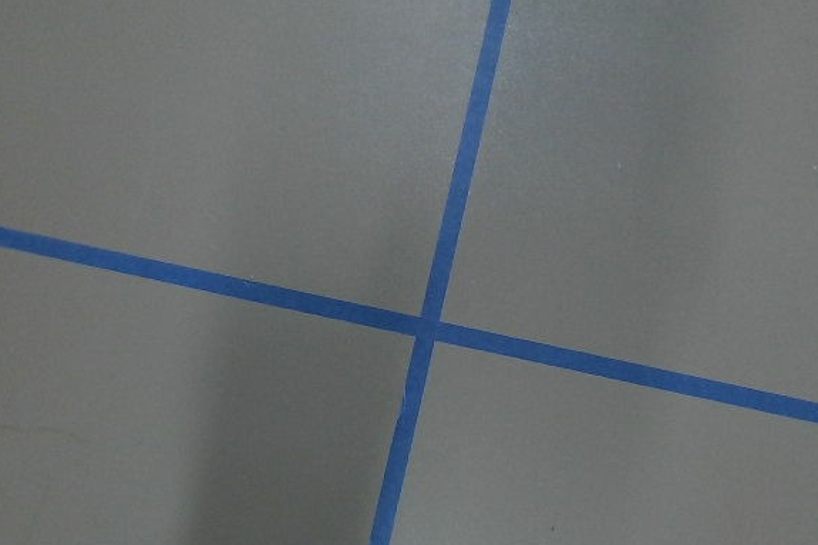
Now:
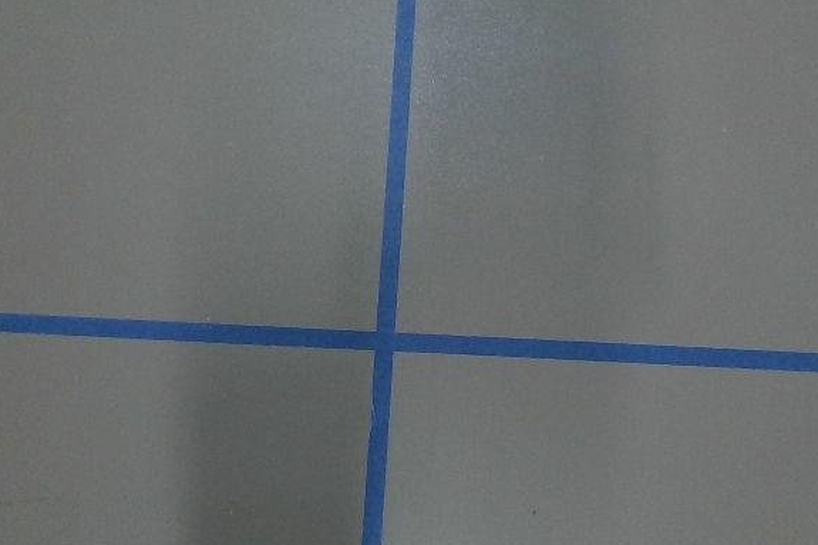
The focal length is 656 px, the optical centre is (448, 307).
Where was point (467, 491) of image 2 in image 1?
[487, 495]
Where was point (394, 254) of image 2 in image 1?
[451, 240]
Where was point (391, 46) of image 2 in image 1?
[482, 25]
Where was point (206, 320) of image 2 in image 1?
[250, 278]
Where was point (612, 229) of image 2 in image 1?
[680, 251]
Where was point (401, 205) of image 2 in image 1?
[466, 192]
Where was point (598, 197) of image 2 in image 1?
[671, 215]
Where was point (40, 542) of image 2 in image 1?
[50, 474]
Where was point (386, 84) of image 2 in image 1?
[470, 64]
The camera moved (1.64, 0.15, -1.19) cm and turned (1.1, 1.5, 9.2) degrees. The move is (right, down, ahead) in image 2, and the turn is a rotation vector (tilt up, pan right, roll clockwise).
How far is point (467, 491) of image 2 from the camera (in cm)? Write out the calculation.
Match in image 1: (487, 495)
Lens distortion: small
With the camera's turn undone = (487, 495) rotated by (-1.1, -1.5, -9.2) degrees = (501, 501)
Parallax in x = 501 - 467 = 34 px
Pixels from centre = 501 - 448 = 53 px
Depth = (focal length * move right - pixels from centre * move ahead) / parallax = (656 * 1.64 - 53 * (-1.19)) / 34 = (1075.84 - (-63.07)) / 34 = 1138.91 / 34 = 33.5 cm
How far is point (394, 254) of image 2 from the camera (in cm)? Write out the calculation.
Match in image 1: (451, 240)
Lens distortion: small
With the camera's turn undone = (451, 240) rotated by (-1.1, -1.5, -9.2) degrees = (424, 254)
Parallax in x = 424 - 394 = 30 px
Pixels from centre = 424 - 448 = -24 px
Depth = (focal length * move right - pixels from centre * move ahead) / parallax = (656 * 1.64 - (-24) * (-1.19)) / 30 = (1075.84 - 28.56) / 30 = 1047.28 / 30 = 34.9 cm
